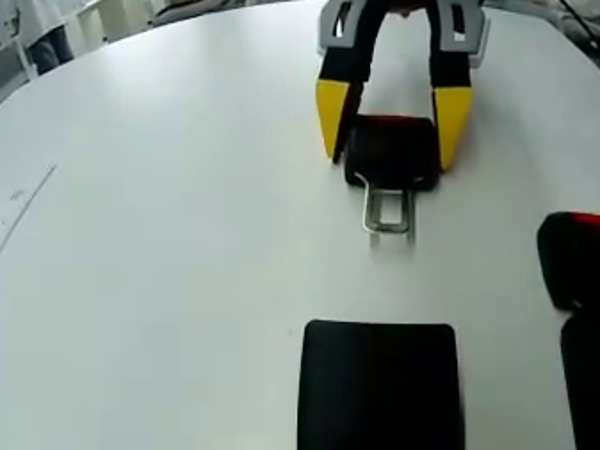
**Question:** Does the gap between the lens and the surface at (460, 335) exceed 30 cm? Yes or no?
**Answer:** No

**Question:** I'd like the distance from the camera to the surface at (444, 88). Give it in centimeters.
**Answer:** 19.1 cm

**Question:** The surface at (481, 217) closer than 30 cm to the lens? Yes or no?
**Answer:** Yes

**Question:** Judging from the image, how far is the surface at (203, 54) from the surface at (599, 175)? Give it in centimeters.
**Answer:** 42.8 cm

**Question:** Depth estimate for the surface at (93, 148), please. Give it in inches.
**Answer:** 12.1 in

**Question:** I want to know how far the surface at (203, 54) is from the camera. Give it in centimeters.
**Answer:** 42.3 cm

